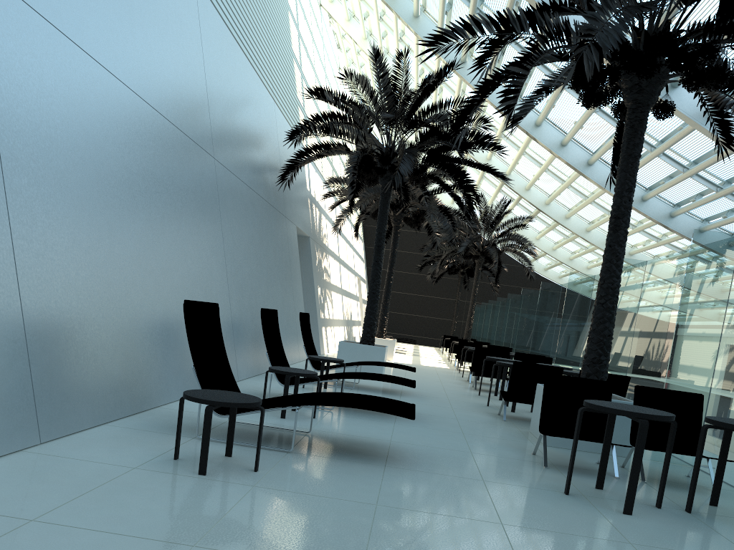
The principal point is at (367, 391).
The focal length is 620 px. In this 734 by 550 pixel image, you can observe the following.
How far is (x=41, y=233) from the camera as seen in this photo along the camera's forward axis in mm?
4691

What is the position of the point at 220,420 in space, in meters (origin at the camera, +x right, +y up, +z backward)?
(-1.46, -0.29, -6.23)

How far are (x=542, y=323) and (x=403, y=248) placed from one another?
76.1 feet

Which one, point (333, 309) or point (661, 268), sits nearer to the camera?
point (661, 268)

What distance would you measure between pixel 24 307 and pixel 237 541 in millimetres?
2547

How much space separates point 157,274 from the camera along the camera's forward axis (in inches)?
266

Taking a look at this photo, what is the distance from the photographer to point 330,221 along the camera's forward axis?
22.0 m

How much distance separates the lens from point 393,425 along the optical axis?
7.35 meters

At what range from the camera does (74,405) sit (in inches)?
195

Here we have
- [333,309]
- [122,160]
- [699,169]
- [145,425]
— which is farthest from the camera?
[333,309]

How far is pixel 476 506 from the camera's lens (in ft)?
14.3

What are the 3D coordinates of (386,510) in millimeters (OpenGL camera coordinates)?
(126, -766, -3995)

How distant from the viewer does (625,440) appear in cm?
722

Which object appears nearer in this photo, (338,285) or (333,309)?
(333,309)

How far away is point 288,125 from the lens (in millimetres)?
15355

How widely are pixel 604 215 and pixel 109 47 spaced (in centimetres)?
2049

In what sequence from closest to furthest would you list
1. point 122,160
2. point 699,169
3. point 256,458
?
point 256,458, point 122,160, point 699,169

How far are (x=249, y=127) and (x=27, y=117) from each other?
24.1ft

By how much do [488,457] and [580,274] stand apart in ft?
25.3

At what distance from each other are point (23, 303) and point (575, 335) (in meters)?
10.6

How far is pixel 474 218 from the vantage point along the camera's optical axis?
2522 cm

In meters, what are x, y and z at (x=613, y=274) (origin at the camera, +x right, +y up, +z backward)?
(2.95, 1.40, -7.50)
